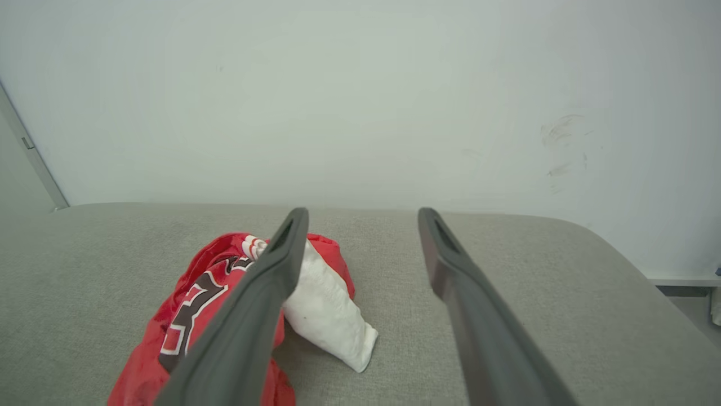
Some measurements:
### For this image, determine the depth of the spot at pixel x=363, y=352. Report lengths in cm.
about 25 cm

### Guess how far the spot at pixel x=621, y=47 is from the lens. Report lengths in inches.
about 19 in

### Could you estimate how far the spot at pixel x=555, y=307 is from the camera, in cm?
about 30 cm

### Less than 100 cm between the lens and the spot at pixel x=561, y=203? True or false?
true

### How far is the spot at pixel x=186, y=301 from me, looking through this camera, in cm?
about 20 cm

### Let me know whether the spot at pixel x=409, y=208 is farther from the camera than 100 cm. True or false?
false

